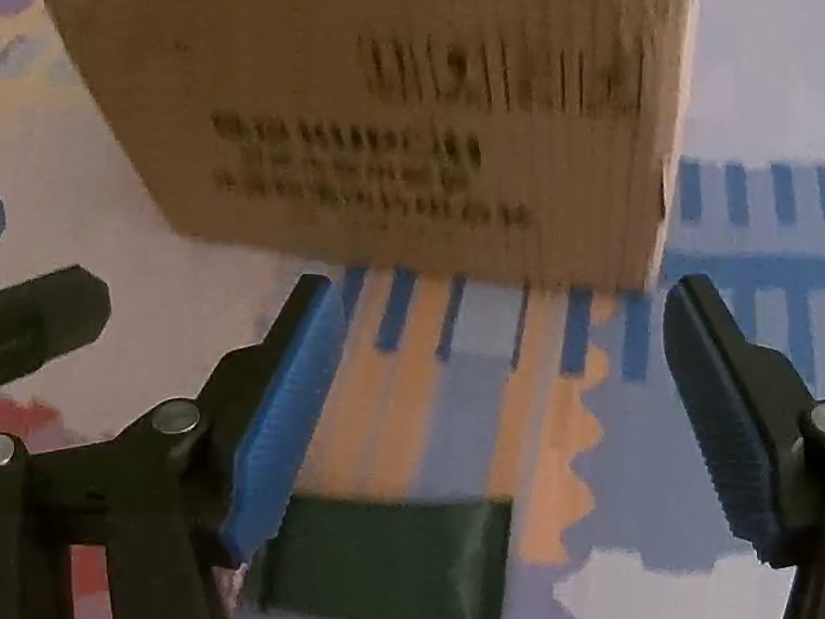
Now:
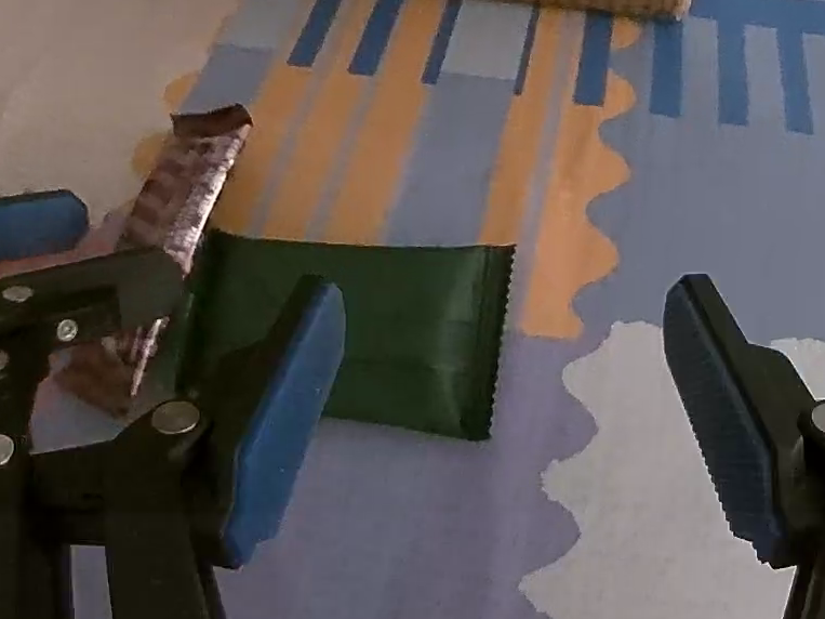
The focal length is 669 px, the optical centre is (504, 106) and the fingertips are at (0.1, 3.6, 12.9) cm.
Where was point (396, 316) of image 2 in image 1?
[426, 551]
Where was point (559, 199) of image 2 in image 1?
[549, 456]
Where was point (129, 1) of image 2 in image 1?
[175, 264]
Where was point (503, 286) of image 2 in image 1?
[505, 528]
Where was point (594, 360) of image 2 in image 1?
[578, 578]
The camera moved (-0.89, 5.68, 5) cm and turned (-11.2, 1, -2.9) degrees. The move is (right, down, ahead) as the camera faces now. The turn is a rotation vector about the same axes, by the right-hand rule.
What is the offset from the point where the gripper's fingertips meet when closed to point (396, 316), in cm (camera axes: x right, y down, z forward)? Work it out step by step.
Same point in image 1: (426, 551)
Lens distortion: too large to triangulate
Depth ≈ 16.3 cm
Right of the camera ≈ -2.8 cm
Down from the camera ≈ 5.3 cm
Offset = (right, down, depth) − fingertips = (-2.8, 5.3, 16.3) − (0.1, 3.6, 12.9) = (-2.9, 1.7, 3.4) cm
Would the fingertips close on that exact spot? no
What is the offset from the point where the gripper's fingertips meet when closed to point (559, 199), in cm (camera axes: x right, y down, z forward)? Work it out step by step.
Same point in image 1: (549, 456)
Lens distortion: too large to triangulate
Depth ≈ 19.0 cm
Right of the camera = (x − centre x) × depth / focal length = (559 − 504) × 19.0 / 669 = 1.6 cm
Down from the camera = (y − centre y) × depth / focal length = (199 − 106) × 19.0 / 669 = 2.6 cm
Offset = (right, down, depth) − fingertips = (1.6, 2.6, 19.0) − (0.1, 3.6, 12.9) = (1.5, -1.0, 6.1) cm
Would the fingertips close on that exact spot? no
